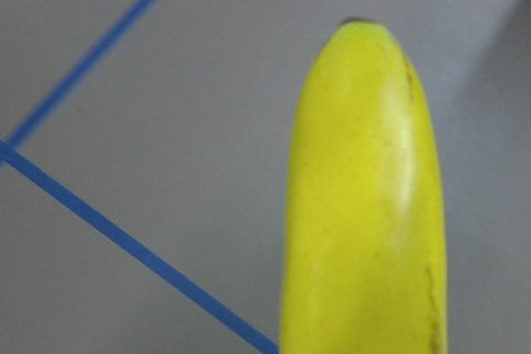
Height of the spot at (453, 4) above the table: 0.000m
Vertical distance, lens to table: 0.412m
